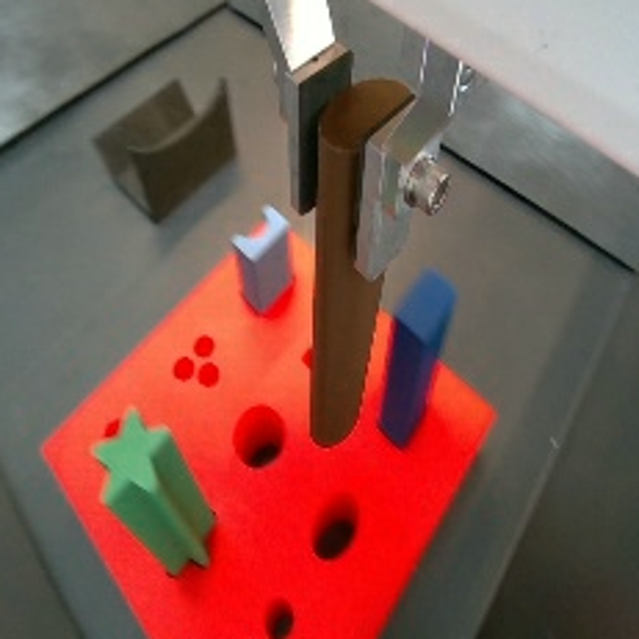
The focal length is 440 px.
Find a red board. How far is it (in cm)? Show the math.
Location: (313, 549)
Endpoints: (127, 358), (398, 594)
Size in pixels = sqrt((398 - 127)^2 + (594 - 358)^2) = 359 px
Actual size: about 23.2 cm
Depth = focal length * actual size / size in pixels = 440 * 23.2 / 359 = 28.4 cm
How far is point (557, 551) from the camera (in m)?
0.269
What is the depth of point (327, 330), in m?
0.172
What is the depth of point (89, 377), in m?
0.386
